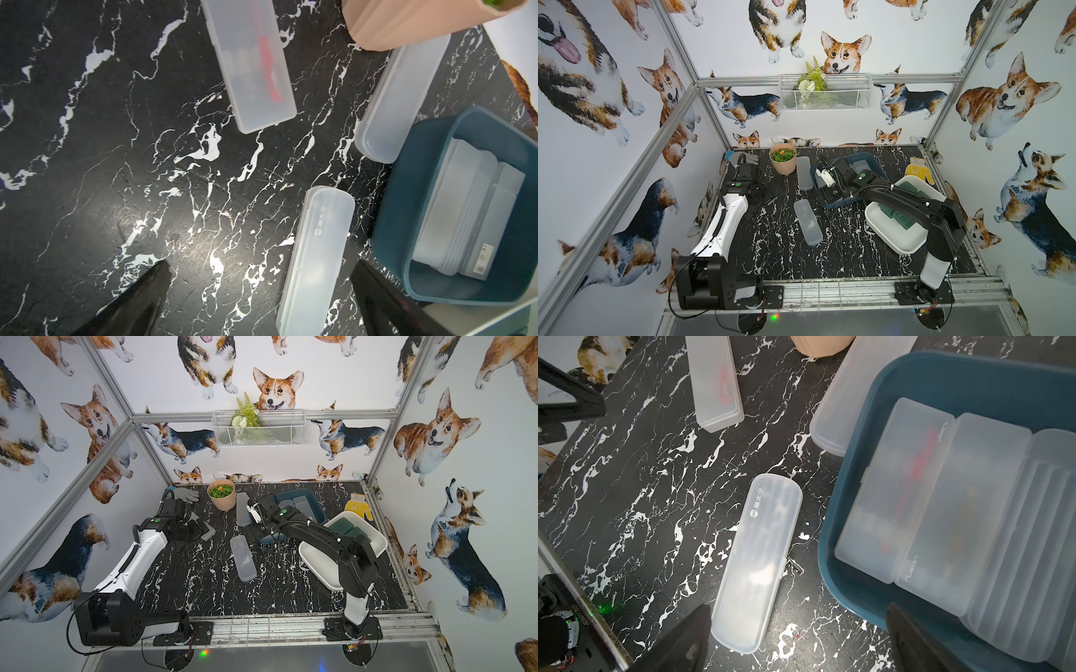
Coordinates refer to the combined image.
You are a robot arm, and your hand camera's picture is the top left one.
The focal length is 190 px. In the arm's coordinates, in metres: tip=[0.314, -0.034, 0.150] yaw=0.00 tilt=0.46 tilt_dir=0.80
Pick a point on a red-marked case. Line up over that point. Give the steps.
Red-marked case: at (250, 67)
Going straight down, the gripper lands at: (225, 192)
Offset right in the image ≈ 0.027 m
Offset up in the image ≈ 0.128 m
Image right, in the arm's axes = (cos(yaw), sin(yaw)) = (cos(0.00), sin(0.00)) = (1.000, 0.000)
Image up, in the arm's axes = (-sin(yaw), cos(yaw)) = (0.000, 1.000)
Move = offset right × image right + offset up × image up = 0.027 × (1.000, 0.000) + 0.128 × (0.000, 1.000) = (0.027, 0.128) m
Goal = tip + move = (0.314, -0.034) + (0.027, 0.128) = (0.341, 0.094) m
Length of the move = √(0.027² + 0.128²) = 0.131 m
Already lined up (within 0.02 m)? 0.131 ≥ 0.02, so no
